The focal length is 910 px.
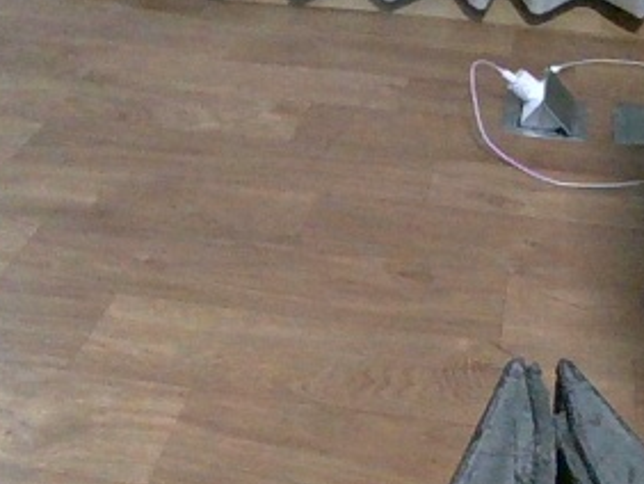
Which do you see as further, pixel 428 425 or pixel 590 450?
pixel 428 425

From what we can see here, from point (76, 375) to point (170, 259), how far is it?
18.4 cm

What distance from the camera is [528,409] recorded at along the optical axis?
85mm

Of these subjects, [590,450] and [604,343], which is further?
[604,343]

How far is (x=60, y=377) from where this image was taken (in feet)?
2.977

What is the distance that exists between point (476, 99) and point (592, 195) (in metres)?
0.280

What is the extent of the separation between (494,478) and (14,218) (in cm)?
110.3

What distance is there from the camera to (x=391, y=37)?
4.874 feet

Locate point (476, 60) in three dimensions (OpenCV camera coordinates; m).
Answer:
(0.244, -0.286, 1.412)

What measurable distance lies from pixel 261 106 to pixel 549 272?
20.25 inches

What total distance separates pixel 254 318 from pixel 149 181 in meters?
0.295

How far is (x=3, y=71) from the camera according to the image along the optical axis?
4.625ft

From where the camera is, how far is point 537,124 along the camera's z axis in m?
1.244

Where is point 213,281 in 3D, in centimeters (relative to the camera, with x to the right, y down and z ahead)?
(-11.3, 4.3, 100.7)

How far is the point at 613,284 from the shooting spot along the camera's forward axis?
3.199ft

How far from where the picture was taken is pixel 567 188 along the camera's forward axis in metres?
1.124

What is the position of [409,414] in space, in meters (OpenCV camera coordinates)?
(0.083, 0.159, 0.843)

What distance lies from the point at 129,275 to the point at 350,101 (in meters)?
0.453

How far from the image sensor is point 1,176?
3.876ft

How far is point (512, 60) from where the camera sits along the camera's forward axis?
141.0 centimetres
